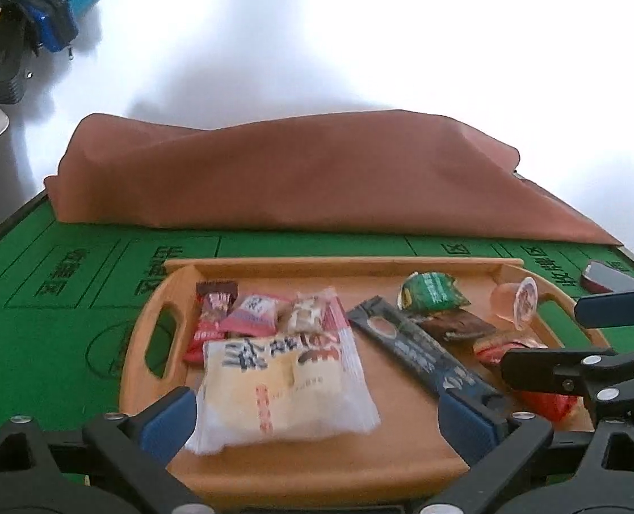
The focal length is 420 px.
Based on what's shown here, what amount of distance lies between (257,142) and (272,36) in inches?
19.52

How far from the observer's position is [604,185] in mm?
1111

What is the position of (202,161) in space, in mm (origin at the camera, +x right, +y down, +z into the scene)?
(-148, -126, 532)

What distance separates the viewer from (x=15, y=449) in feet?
0.23

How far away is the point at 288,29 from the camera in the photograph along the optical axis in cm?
88.6

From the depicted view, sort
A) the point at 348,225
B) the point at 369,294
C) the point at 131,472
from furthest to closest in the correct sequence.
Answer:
1. the point at 348,225
2. the point at 369,294
3. the point at 131,472

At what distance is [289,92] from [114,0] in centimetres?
50.7

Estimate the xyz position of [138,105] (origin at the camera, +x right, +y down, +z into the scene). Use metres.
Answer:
(-0.438, -0.380, 0.935)

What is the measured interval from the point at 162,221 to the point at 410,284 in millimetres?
335

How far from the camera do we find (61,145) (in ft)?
3.12

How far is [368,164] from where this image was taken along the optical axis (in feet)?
1.93

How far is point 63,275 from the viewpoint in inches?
16.85

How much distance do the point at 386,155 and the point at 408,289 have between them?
11.47 inches

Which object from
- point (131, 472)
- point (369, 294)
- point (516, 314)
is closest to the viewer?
point (131, 472)

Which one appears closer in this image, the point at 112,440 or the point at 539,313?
the point at 112,440

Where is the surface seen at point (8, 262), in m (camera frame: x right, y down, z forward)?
(-0.407, -0.002, 0.451)

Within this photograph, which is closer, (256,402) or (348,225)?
(256,402)

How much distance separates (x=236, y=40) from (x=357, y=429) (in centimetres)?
92.4

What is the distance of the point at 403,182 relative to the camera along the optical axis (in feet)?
1.91

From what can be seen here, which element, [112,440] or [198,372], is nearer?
[112,440]

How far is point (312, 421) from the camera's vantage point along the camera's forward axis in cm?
22.8

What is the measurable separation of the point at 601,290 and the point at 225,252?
459mm

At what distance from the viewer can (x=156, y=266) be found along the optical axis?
45.2 centimetres
